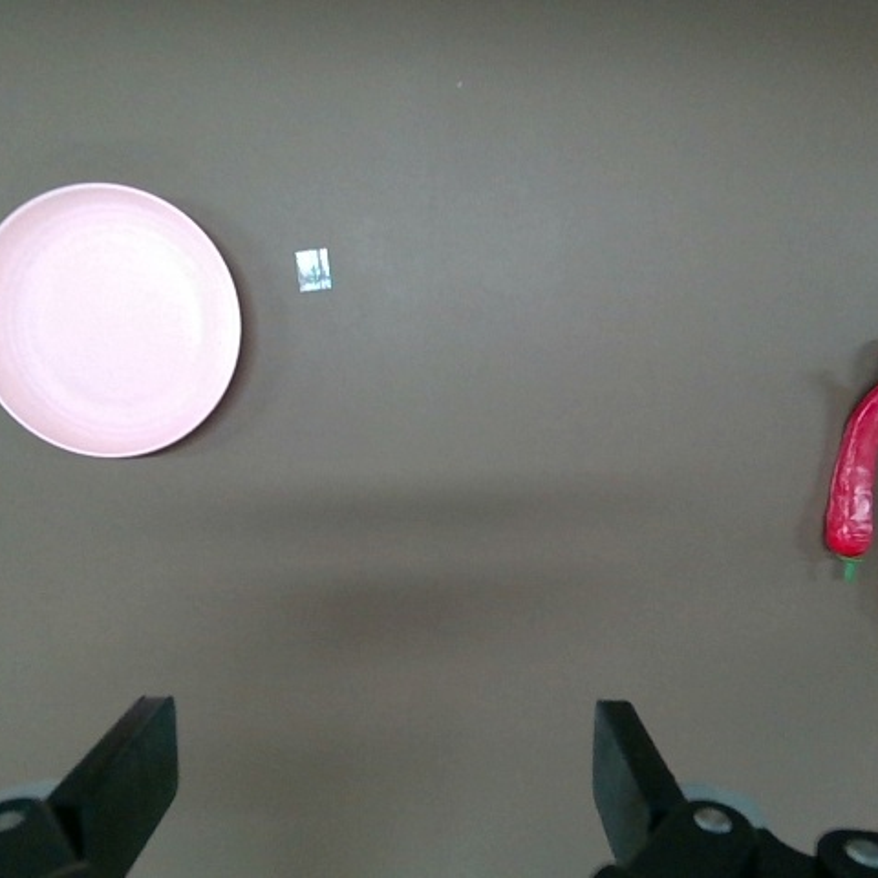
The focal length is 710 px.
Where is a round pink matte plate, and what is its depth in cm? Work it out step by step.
Position in the image: (103, 306)
Edges: (104, 183), (104, 456)
Span in the image = 456 − 183 = 273 px
Real span ≈ 20.0 cm
Depth = focal length × real span / span in the image = 710 × 20.0 / 273 = 52.0 cm
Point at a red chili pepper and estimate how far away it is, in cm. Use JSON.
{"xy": [851, 489], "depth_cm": 55.1}
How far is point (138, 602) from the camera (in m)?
0.569
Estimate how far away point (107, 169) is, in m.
0.526
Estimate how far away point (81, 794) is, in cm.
11.4
